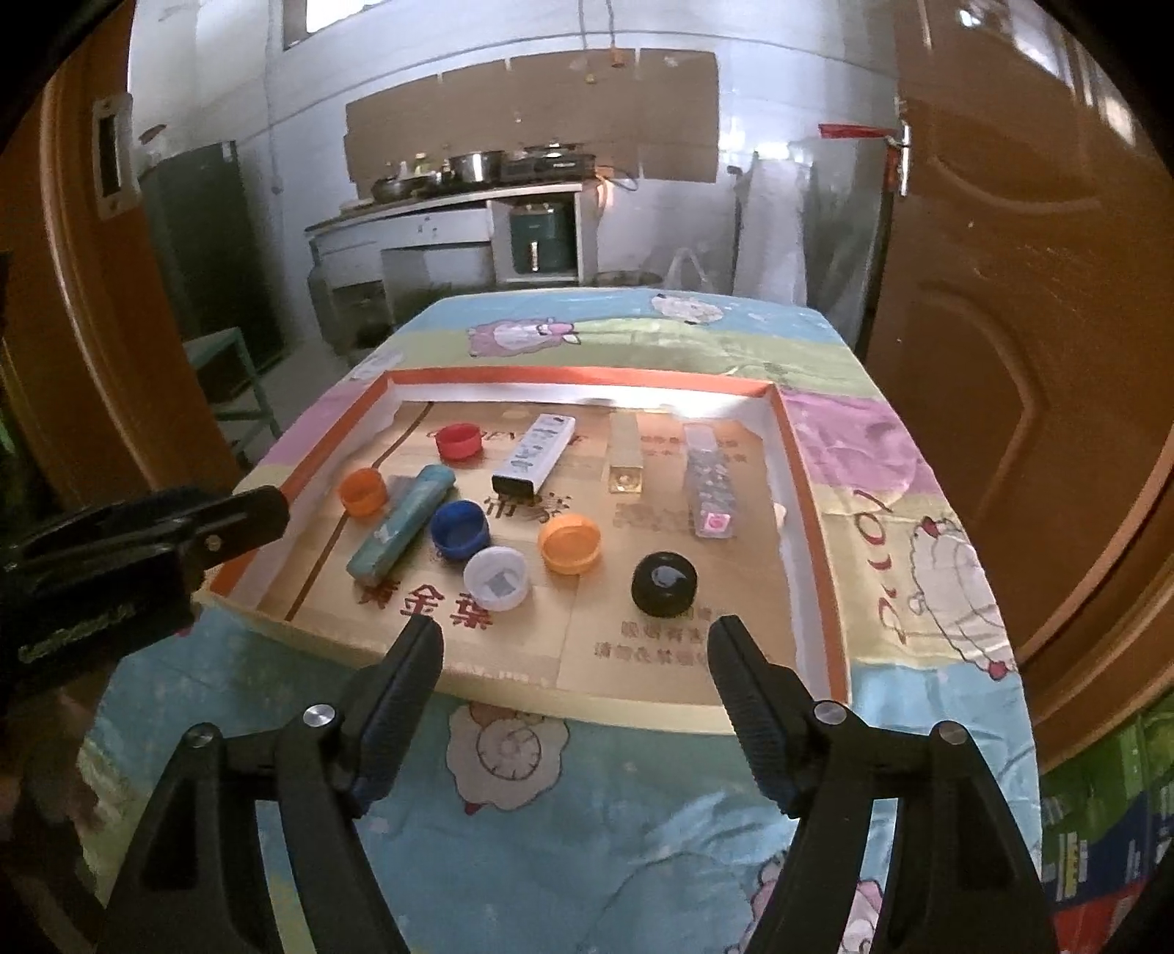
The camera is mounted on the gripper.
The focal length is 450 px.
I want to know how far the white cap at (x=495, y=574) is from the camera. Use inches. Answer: 8 in
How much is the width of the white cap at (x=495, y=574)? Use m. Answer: 0.03 m
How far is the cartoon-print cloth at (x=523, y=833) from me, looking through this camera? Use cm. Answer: 13 cm
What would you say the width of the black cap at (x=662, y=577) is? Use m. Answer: 0.03 m
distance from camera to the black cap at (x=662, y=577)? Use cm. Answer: 20 cm
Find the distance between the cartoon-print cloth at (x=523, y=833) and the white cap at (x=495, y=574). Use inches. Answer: 5 in
